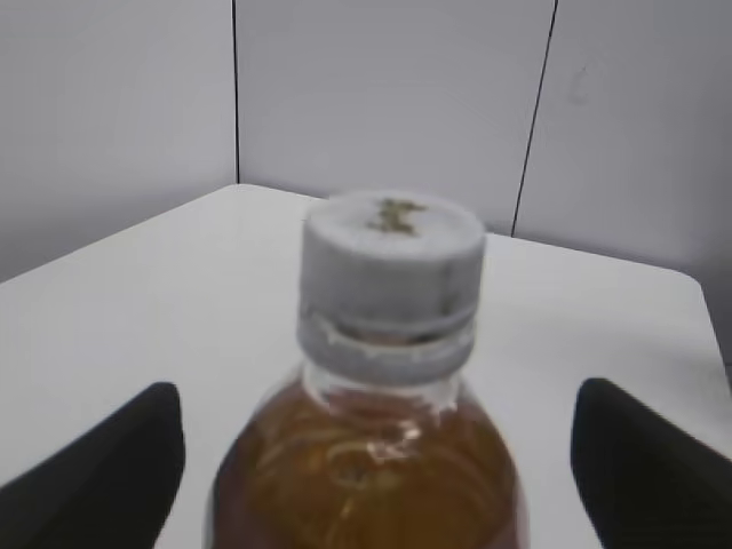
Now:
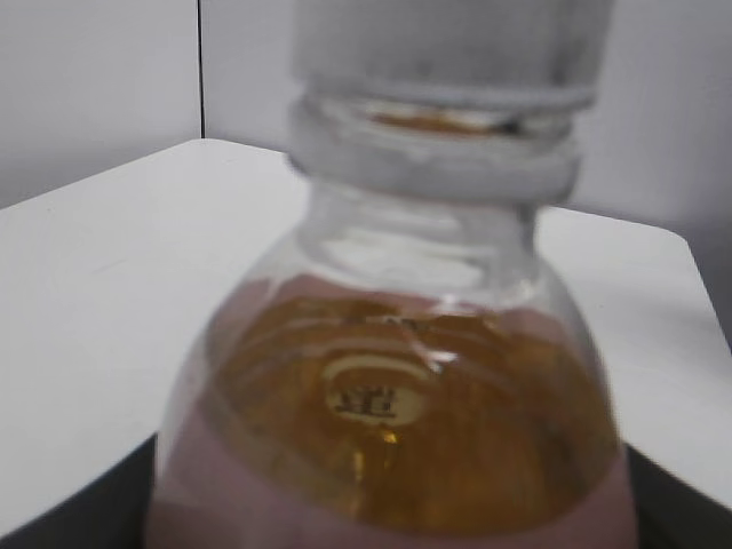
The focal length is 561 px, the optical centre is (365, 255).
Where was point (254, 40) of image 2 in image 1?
[286, 95]
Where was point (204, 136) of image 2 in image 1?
[239, 181]
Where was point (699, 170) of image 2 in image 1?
[710, 217]
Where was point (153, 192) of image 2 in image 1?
[193, 238]
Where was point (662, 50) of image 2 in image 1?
[670, 104]
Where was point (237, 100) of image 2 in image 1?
[270, 148]
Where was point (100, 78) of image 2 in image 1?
[147, 134]
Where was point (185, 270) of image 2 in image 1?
[221, 315]
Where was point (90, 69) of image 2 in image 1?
[139, 126]
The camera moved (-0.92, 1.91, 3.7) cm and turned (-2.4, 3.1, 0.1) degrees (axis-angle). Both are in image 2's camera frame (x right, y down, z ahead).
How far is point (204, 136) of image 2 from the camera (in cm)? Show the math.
In image 1: (239, 181)
Lens distortion: small
Corrected for the turn = (239, 181) rotated by (2.4, -3.1, -0.1) degrees = (206, 156)
Disparity in y = 156 - 136 = 20 px
Pixels from centre = 156 - 255 = -99 px
Depth = (focal length * move down - pixels from centre * move ahead) / disparity = (561 * 1.91 - (-99) * 3.7) / 20 = (1071.51 - (-366.3)) / 20 = 1437.81 / 20 = 71.9 cm
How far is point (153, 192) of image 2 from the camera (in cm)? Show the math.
In image 1: (193, 238)
Lens distortion: small
Corrected for the turn = (193, 238) rotated by (2.4, -3.1, -0.1) degrees = (159, 214)
Disparity in y = 214 - 192 = 22 px
Pixels from centre = 214 - 255 = -41 px
Depth = (focal length * move down - pixels from centre * move ahead) / disparity = (561 * 1.91 - (-41) * 3.7) / 22 = (1071.51 - (-151.7)) / 22 = 1223.21 / 22 = 55.6 cm
